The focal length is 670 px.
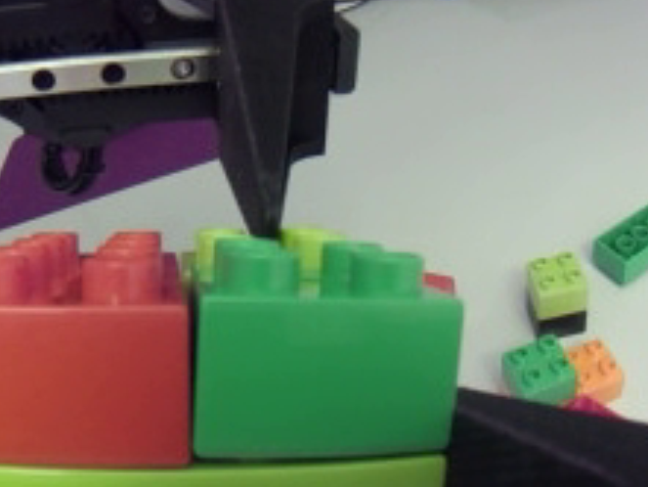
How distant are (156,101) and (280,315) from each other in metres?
0.124

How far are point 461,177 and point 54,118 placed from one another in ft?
1.345

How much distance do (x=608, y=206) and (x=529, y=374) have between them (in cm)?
20.3

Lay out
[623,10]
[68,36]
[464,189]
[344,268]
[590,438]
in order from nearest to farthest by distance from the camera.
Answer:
[590,438] → [344,268] → [68,36] → [464,189] → [623,10]

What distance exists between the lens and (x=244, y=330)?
3.13 inches

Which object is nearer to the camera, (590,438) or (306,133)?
(590,438)

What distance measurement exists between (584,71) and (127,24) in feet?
1.891

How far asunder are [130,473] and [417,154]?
529 mm

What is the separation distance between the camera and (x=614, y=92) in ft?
1.938

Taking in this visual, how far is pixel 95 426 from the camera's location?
0.077 meters

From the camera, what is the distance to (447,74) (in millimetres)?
694

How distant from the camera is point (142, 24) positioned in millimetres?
177

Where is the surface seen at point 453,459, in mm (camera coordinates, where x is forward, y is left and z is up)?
(88, -19, -29)

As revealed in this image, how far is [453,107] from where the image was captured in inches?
25.08

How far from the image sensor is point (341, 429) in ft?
0.276

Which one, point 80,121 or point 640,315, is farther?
point 640,315

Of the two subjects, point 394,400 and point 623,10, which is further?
point 623,10

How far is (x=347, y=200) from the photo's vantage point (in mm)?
553

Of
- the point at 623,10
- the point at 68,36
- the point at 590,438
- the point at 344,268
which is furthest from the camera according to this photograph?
the point at 623,10

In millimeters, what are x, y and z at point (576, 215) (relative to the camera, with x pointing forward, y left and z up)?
(469, -188, 19)

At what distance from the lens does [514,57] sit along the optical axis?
0.694 m

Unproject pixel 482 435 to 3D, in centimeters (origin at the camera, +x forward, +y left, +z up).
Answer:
(8.2, -2.1, -2.4)

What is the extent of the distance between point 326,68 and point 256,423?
4.86 inches
